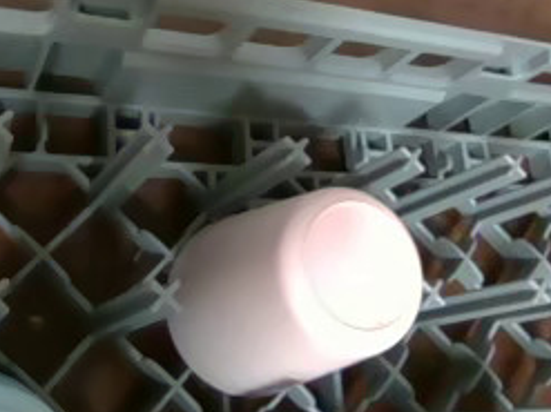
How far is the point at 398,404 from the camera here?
1.146ft

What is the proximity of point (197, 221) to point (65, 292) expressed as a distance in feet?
0.214

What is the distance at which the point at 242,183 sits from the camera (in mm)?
296

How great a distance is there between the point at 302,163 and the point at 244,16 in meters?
0.059

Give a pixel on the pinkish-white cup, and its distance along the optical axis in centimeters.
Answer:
(297,286), 23.3 centimeters

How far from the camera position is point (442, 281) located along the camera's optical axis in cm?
37.7

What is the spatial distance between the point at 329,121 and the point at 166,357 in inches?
5.62

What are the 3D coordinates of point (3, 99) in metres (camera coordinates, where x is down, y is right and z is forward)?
(-0.045, -0.115, 0.296)

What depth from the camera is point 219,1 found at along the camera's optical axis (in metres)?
0.261

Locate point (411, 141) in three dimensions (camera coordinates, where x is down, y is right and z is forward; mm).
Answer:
(-36, 73, 399)

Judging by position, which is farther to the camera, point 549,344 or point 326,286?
point 549,344

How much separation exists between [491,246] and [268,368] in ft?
0.647

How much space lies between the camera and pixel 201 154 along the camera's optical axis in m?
0.347

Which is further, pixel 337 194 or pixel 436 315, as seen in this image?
pixel 436 315

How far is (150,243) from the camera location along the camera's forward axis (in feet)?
1.006

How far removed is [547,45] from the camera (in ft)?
1.111

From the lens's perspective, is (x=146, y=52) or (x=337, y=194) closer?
(x=337, y=194)

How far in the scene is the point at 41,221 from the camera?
0.998ft
